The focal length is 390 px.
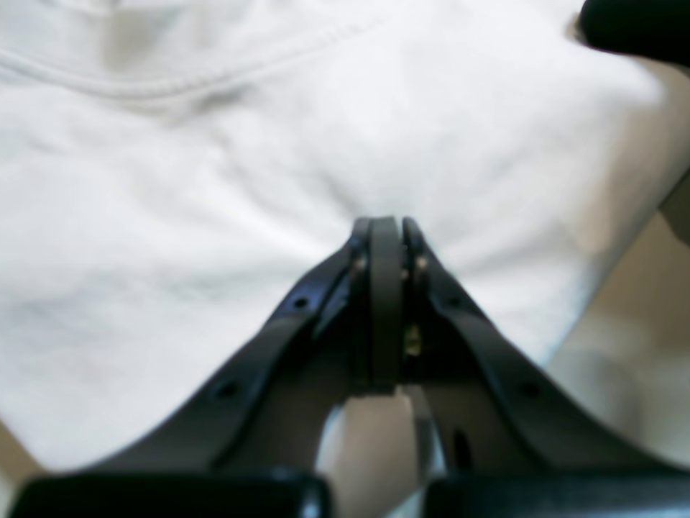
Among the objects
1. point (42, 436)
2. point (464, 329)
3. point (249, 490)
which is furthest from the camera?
point (42, 436)

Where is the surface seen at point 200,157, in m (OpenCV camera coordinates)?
(-0.051, -0.036, 0.145)

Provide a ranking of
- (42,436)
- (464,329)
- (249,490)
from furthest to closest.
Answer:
(42,436) > (464,329) > (249,490)

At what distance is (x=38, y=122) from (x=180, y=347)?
0.308 feet

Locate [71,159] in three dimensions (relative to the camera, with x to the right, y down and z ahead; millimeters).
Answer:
(-93, -34, 143)

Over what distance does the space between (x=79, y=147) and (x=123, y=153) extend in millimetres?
14

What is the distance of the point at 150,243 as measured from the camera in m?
0.130

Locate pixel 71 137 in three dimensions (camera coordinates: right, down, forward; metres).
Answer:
(-0.094, -0.042, 0.144)

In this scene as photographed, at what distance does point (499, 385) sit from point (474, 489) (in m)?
0.027

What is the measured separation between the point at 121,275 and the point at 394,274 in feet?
0.279

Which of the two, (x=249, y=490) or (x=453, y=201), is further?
(x=453, y=201)

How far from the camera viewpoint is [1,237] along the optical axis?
0.132 metres

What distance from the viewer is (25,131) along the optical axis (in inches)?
5.63

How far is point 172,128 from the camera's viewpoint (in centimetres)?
14.8

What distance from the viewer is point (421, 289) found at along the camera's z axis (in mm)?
91

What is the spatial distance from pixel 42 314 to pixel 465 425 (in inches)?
4.92

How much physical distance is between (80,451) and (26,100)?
11.9 cm

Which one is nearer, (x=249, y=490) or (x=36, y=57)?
(x=249, y=490)

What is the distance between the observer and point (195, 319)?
0.127m

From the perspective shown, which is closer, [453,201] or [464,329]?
[464,329]

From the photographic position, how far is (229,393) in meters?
0.065

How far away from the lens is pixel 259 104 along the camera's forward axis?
0.479 feet

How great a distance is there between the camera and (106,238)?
0.130 meters
